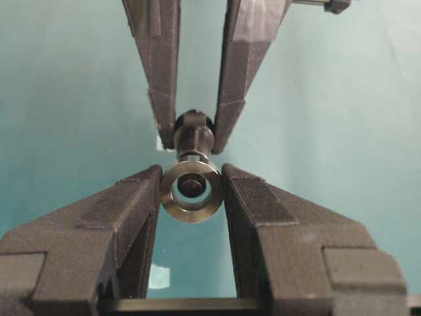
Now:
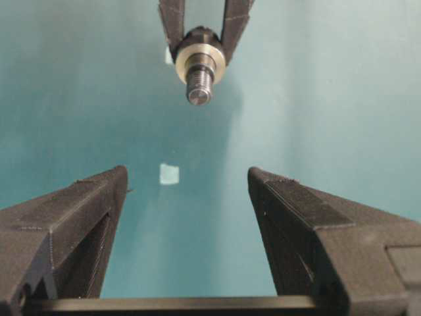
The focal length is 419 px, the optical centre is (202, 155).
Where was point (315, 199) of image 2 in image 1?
on the gripper
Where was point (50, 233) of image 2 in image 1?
on the gripper
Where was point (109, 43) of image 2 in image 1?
[97, 120]
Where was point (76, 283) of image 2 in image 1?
on the gripper
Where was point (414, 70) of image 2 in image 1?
[415, 147]
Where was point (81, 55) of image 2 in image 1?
[67, 133]
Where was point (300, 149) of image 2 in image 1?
hidden
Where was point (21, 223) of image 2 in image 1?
on the gripper
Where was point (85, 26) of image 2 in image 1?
[72, 103]
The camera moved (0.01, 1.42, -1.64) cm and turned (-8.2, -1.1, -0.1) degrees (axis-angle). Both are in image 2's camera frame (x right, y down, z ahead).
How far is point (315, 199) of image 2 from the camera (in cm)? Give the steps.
Same point in image 1: it moves with the camera, so can't triangulate
Estimated depth: about 10.5 cm
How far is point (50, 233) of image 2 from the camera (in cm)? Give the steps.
Same point in image 1: it moves with the camera, so can't triangulate
Estimated depth: about 8.4 cm
